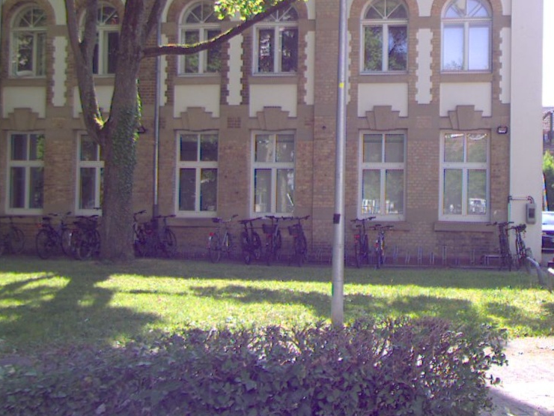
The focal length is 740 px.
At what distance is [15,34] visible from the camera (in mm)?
23407

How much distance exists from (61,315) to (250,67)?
1290cm

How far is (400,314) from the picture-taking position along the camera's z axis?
26.4ft

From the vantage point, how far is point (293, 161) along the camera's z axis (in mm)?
19269

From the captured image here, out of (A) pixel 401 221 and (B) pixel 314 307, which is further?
(A) pixel 401 221

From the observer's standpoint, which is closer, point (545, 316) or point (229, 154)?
point (545, 316)

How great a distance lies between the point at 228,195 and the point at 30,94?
20.6ft

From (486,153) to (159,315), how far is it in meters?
12.4

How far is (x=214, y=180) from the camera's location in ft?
65.1

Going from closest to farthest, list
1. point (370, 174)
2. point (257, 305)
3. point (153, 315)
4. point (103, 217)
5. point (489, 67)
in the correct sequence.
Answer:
1. point (153, 315)
2. point (257, 305)
3. point (103, 217)
4. point (489, 67)
5. point (370, 174)

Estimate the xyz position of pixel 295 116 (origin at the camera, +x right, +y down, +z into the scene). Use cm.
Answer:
(51, -229, 1925)

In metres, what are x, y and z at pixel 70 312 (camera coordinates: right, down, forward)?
(-2.12, 1.05, 8.00)

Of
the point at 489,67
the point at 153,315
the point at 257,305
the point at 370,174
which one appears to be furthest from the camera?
the point at 370,174

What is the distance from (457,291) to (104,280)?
502 centimetres

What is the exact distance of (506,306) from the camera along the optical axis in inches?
346

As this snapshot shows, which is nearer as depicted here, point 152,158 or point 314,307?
point 314,307

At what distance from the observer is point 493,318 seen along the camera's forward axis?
7.85 m

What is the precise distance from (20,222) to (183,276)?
36.4 feet

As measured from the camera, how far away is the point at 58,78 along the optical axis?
20897 millimetres

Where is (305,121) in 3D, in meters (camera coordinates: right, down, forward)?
(0.76, -2.15, 19.16)

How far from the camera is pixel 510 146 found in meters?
17.8

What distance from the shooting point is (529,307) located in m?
8.70

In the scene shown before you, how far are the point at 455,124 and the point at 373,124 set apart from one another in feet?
6.90
